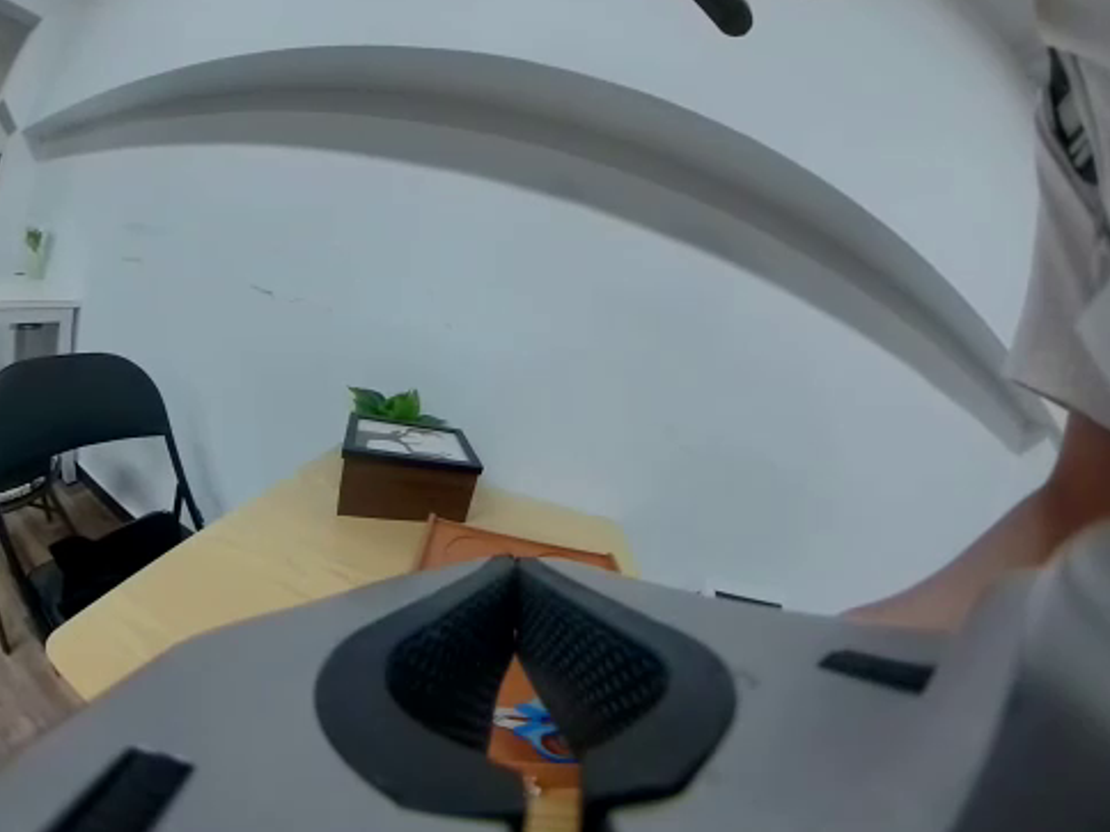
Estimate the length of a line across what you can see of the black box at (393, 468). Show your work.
Physical span ≈ 20.1 cm
Edge pixels: (342, 459), (475, 483)
Span in the image = √((475 − 342)² + (483 − 459)²) = 135 px
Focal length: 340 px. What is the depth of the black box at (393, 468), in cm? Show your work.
Depth = focal length × physical span ÷ span in the image = 340 × 20.1 ÷ 135 = 50.6 cm
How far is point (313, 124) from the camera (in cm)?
63.3
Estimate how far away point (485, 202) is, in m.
0.635
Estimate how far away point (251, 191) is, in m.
0.669
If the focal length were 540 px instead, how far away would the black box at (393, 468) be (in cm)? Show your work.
Depth = focal length × physical span ÷ span in the image = 540 × 20.1 ÷ 135 = 80.4 cm
